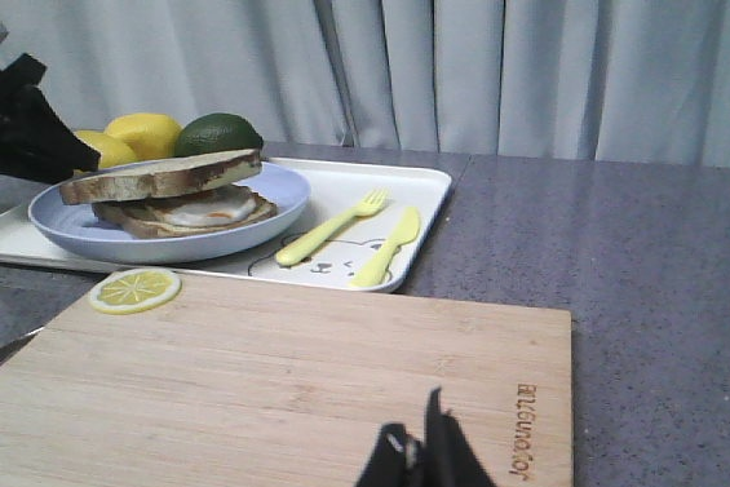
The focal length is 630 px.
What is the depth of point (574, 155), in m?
0.736
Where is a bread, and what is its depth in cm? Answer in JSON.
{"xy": [178, 175], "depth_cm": 48.1}
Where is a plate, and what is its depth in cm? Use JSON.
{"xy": [87, 242], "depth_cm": 47.2}
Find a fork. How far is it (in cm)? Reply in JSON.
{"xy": [291, 255], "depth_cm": 51.1}
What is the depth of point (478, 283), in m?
0.486
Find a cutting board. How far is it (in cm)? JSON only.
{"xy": [187, 438], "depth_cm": 32.0}
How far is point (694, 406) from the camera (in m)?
0.360
